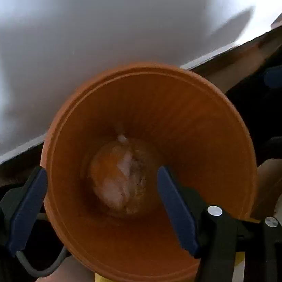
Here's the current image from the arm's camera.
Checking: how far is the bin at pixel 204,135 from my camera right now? roughly 303 mm
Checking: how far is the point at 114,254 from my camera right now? roughly 215 mm
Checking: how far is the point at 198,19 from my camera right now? roughly 268 mm
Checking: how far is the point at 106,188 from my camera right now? roughly 344 mm
